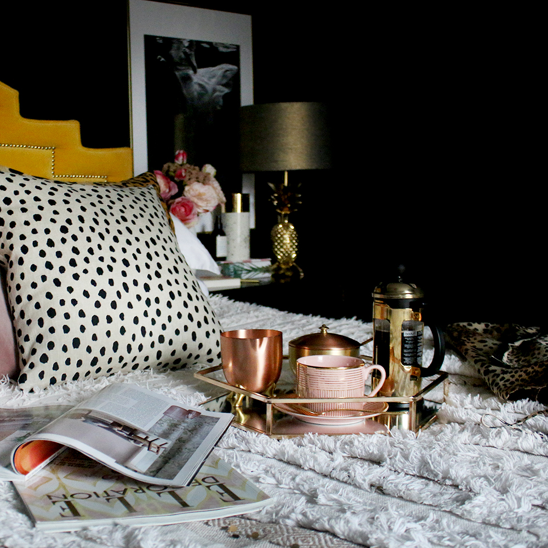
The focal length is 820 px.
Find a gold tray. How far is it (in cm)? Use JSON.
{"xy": [294, 427], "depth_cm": 98.3}
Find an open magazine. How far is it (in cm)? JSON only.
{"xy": [50, 429], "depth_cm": 86.5}
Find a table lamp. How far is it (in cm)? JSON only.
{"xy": [284, 154], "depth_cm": 227.7}
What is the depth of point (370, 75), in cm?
248.4
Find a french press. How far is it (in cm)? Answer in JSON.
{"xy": [403, 338], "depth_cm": 103.8}
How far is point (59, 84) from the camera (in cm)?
210.7
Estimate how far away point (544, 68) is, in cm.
199.5
